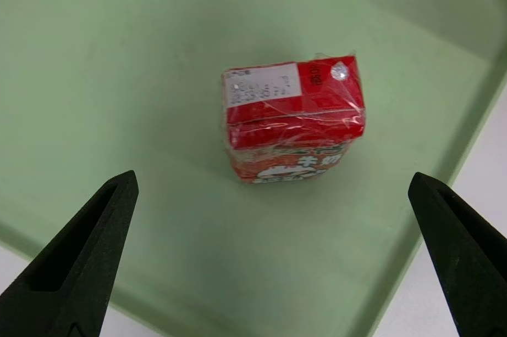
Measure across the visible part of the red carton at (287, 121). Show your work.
True size ~ 4.6 cm
Opposite edges: (227, 129), (364, 113)
Size in the image = sqrt((364 - 227)**2 + (129 - 113)**2) = 138 px
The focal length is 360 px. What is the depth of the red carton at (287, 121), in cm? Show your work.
Distance from the camera = focal length * true size / size in the image = 360 * 4.6 / 138 = 12.0 cm
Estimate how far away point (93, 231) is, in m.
0.089
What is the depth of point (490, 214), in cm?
20.5
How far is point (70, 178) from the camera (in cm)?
21.2
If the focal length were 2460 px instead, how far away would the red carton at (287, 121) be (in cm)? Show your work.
Distance from the camera = focal length * true size / size in the image = 2460 * 4.6 / 138 = 82.0 cm
